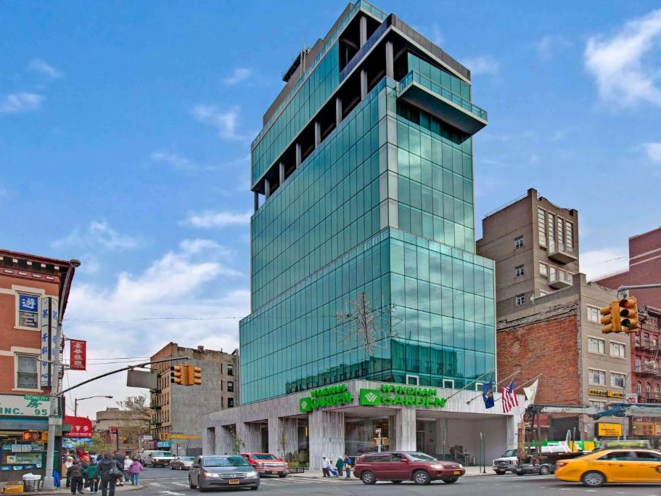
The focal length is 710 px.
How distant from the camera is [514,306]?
74.7m

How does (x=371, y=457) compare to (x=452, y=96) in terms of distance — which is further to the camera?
(x=452, y=96)

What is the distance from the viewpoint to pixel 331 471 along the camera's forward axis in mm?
44824

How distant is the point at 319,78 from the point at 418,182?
70.1ft

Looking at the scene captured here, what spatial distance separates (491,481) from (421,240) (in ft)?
99.7

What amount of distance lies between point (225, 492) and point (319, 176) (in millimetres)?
50355

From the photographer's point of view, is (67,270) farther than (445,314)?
No

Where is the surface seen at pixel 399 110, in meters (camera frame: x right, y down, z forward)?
(6.14, -12.28, 63.70)

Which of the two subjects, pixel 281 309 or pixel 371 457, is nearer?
pixel 371 457

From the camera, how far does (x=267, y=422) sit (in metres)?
71.8

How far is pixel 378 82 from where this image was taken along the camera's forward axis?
227 ft

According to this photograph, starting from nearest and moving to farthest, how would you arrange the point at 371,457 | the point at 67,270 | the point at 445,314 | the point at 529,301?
the point at 371,457
the point at 67,270
the point at 445,314
the point at 529,301

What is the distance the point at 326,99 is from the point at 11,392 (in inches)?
1853

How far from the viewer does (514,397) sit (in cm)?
5393

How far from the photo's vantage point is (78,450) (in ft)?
126

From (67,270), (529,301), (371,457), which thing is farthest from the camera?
(529,301)

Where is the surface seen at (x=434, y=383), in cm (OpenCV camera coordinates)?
(839, 1092, 5794)

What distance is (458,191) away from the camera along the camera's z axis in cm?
6695

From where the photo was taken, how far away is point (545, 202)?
78.0 m

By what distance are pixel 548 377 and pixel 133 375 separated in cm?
4511

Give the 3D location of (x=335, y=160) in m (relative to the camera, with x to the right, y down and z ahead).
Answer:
(0.50, -8.55, 70.09)

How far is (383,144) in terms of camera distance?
201 feet

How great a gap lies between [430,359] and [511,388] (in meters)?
7.13
